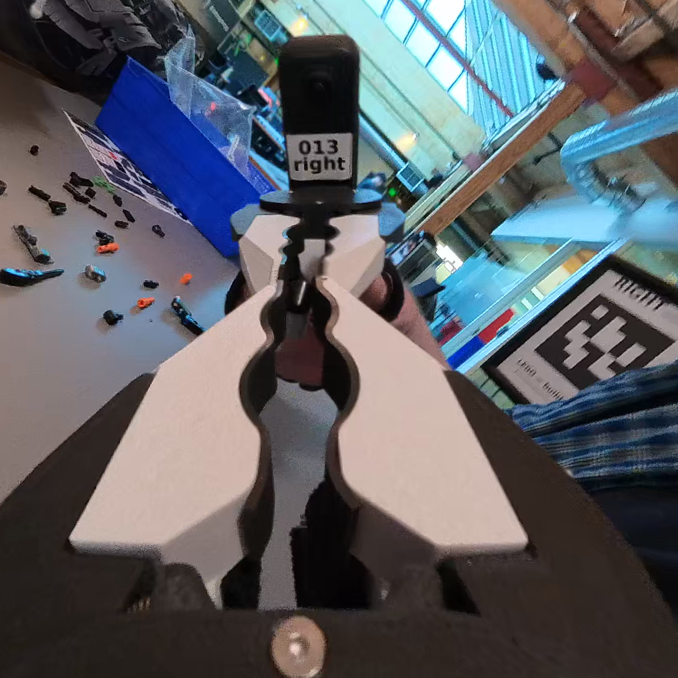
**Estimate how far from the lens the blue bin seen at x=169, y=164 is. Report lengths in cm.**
61.1 centimeters

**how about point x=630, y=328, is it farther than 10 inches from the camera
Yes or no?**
yes

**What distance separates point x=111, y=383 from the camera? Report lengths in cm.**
27.4 centimeters

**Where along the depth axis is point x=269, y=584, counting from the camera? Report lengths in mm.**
264 millimeters

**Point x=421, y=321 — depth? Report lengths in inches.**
13.6 inches

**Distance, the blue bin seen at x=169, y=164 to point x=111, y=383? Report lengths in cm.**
44.4 centimeters

